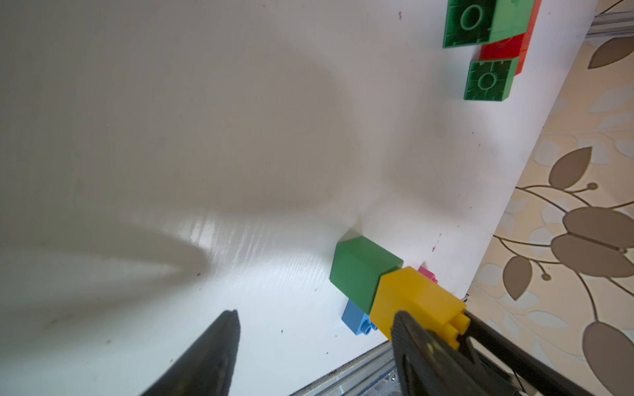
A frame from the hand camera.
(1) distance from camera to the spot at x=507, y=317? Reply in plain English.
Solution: Along the camera's viewing axis, the spot at x=507, y=317 is 58.9 cm out.
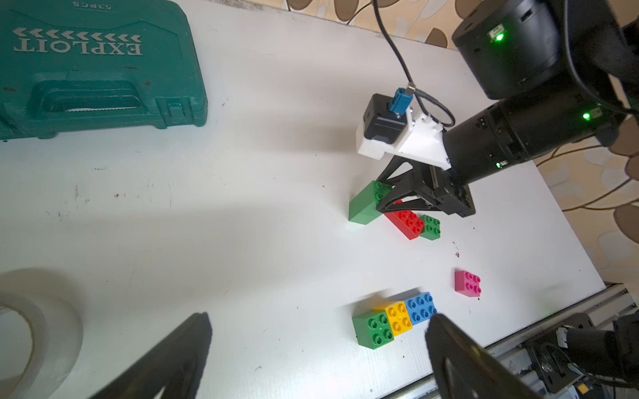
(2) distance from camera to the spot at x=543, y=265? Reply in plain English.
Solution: Along the camera's viewing axis, the spot at x=543, y=265 is 45.8 cm out.
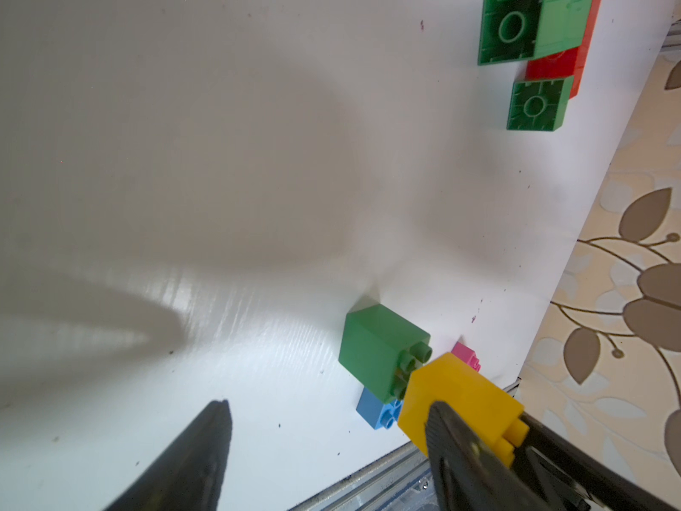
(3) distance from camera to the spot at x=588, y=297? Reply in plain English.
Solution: Along the camera's viewing axis, the spot at x=588, y=297 is 62.3 cm out.
